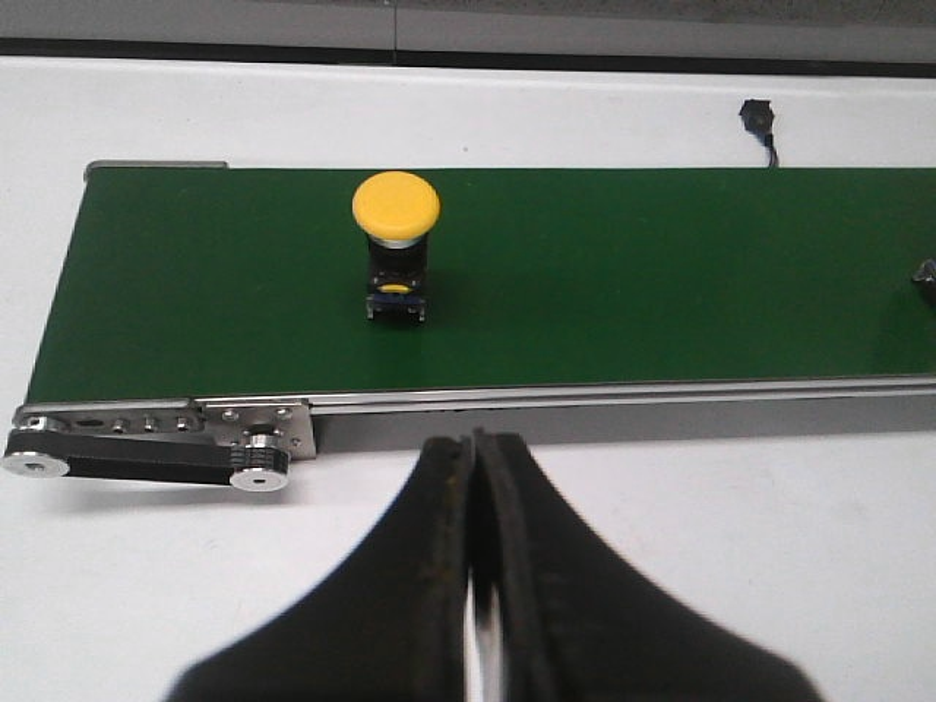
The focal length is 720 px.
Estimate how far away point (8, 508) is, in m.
0.369
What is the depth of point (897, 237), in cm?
42.3
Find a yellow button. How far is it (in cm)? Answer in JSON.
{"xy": [395, 205], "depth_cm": 29.8}
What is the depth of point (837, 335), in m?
0.381
